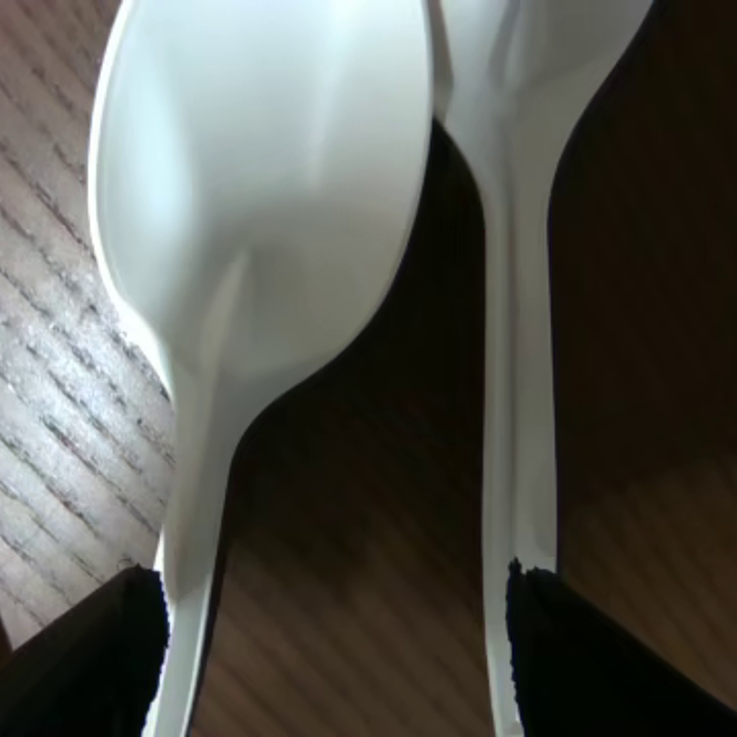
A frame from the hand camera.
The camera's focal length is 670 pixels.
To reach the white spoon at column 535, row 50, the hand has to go right.
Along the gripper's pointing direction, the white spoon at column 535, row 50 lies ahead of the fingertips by 2 centimeters.
